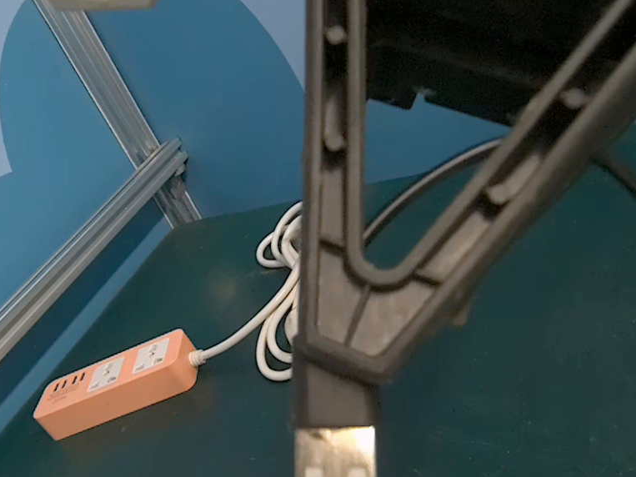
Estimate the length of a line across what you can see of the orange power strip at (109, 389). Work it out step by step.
Actual span ≈ 14.9 cm
Edge pixels: (37, 420), (189, 356)
Apparent span = √((189 - 37)² + (420 - 356)²) = 165 px
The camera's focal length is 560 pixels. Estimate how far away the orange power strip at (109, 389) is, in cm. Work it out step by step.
Depth = focal length × actual span / apparent span = 560 × 14.9 / 165 = 50.6 cm
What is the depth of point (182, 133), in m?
0.72
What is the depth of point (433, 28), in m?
0.09
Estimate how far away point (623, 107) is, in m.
0.07
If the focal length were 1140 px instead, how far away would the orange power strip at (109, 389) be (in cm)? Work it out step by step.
Depth = focal length × actual span / apparent span = 1140 × 14.9 / 165 = 102.9 cm
